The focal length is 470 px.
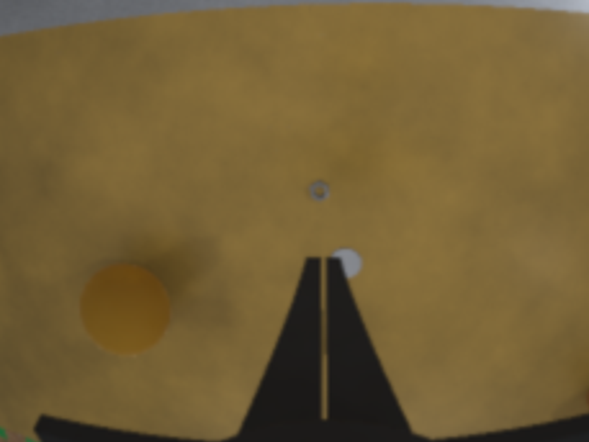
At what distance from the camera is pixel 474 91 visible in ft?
0.742

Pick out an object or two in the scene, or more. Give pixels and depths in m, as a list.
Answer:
- ball [124, 309]: 0.242 m
- coin [351, 260]: 0.264 m

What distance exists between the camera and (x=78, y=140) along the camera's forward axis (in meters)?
0.267

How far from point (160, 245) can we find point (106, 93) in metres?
0.097

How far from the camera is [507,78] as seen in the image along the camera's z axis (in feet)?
0.726

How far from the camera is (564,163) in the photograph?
23.1 cm

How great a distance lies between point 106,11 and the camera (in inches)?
9.40

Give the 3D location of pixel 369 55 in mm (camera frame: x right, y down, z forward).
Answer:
(38, -85, 228)

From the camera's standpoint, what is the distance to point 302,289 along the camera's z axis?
0.487ft

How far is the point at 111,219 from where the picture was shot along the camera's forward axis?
0.281m

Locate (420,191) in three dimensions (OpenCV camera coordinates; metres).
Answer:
(0.068, -0.015, 0.248)

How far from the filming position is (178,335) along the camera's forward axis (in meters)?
0.302
